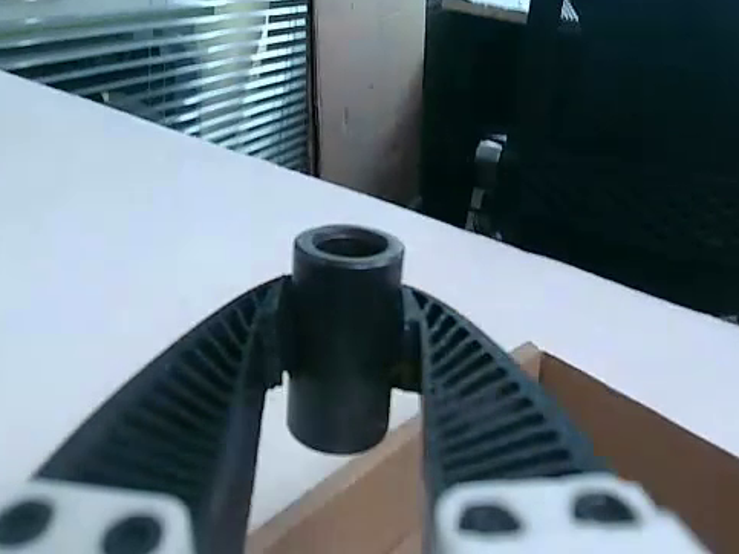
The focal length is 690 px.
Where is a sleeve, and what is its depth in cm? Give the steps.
Location: (346, 280)
Edge pixels: (292, 335), (401, 343)
Apparent span = √((401 - 292)² + (343 - 335)²) = 109 px
Physical span ≈ 1.9 cm
Depth = focal length × physical span / apparent span = 690 × 1.9 / 109 = 12.0 cm
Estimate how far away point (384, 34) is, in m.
1.190
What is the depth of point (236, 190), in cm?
43.1
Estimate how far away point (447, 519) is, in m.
0.073
